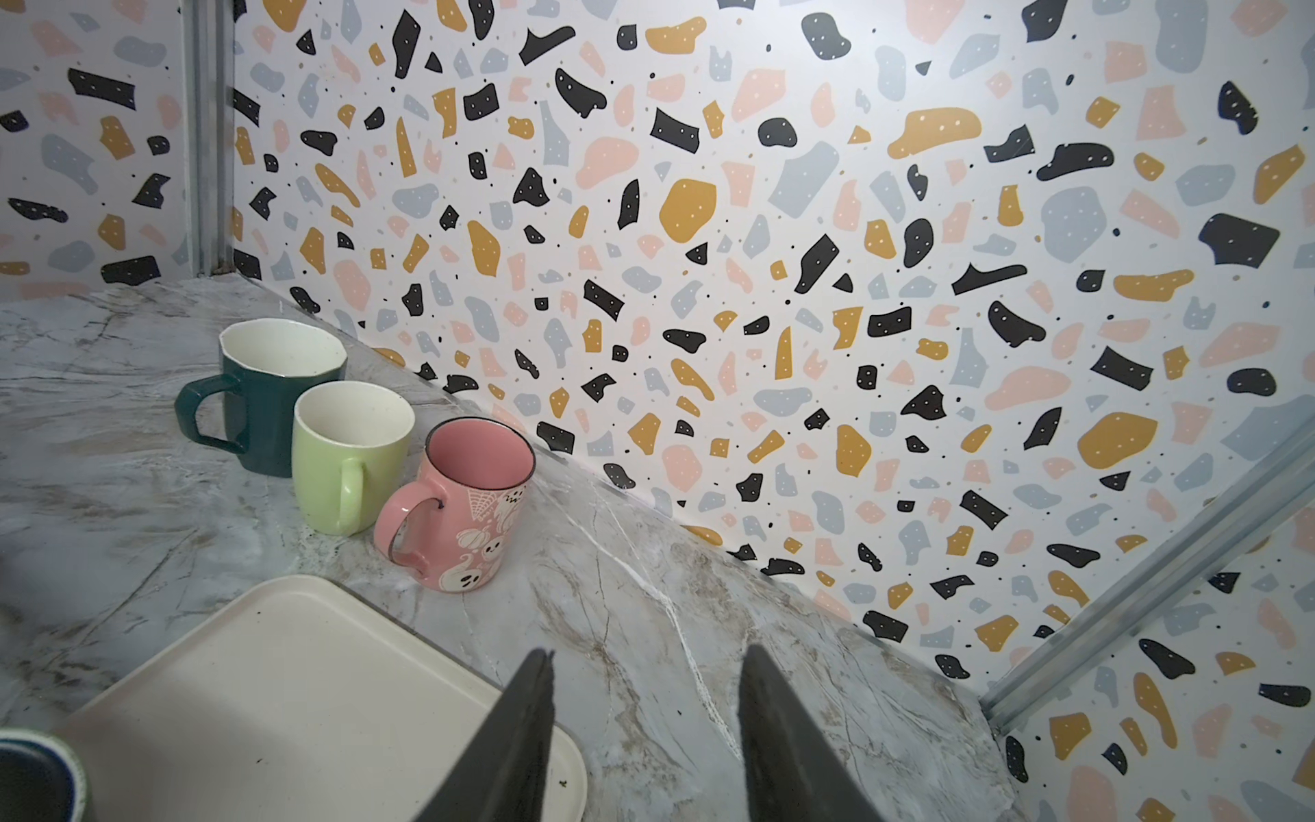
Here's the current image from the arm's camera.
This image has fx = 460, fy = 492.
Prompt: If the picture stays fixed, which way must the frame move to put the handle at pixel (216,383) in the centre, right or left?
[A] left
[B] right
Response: [A]

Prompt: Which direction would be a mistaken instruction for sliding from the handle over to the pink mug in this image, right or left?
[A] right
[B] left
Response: [B]

